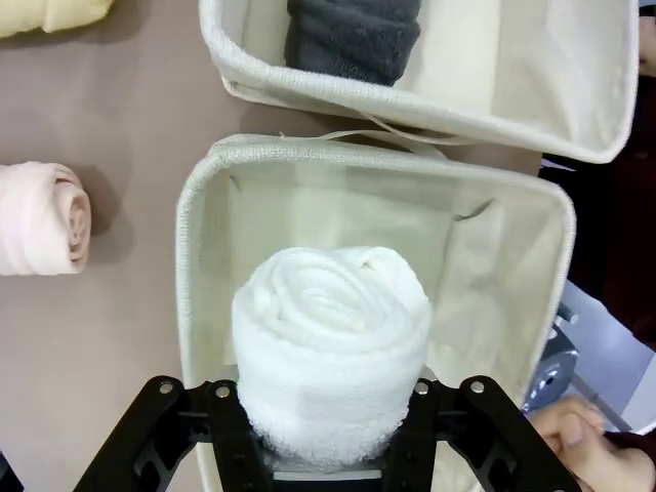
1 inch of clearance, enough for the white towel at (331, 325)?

nope

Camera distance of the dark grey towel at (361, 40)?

6.9 inches

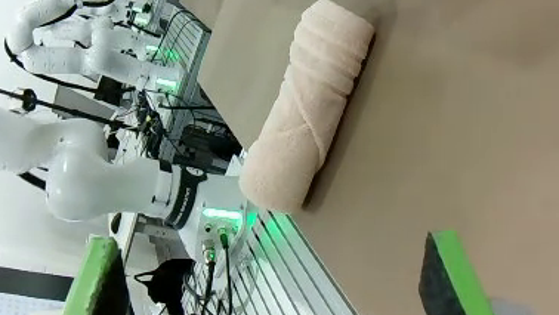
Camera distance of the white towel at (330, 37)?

20.0 inches

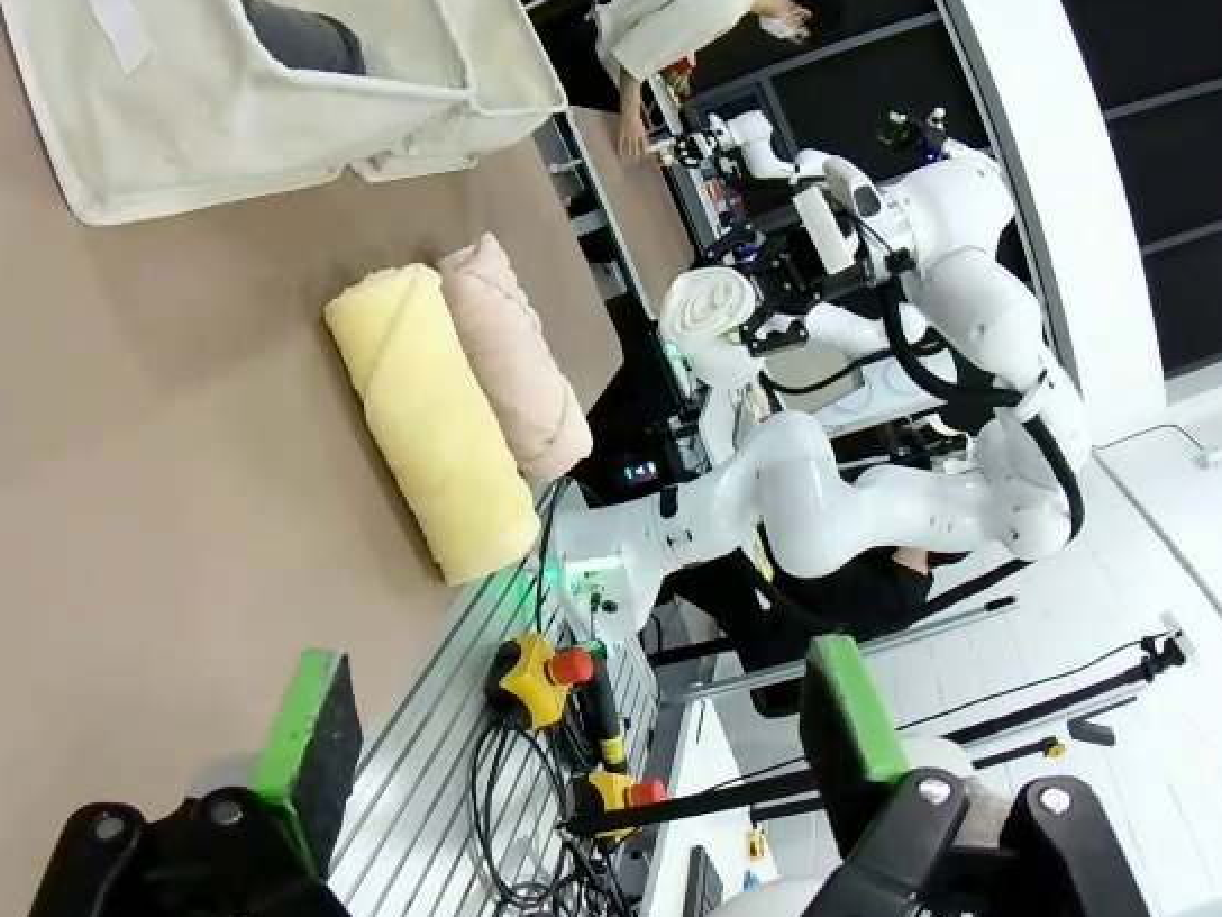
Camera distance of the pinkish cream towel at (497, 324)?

26.2 inches

